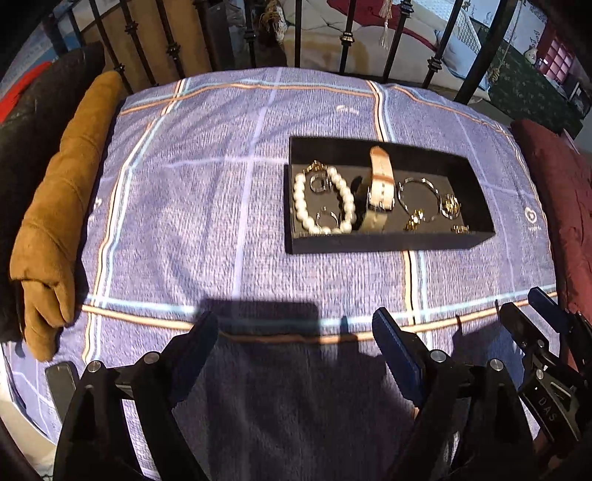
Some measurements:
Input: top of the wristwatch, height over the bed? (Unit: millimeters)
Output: around 56 mm
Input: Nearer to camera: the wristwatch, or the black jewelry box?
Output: the wristwatch
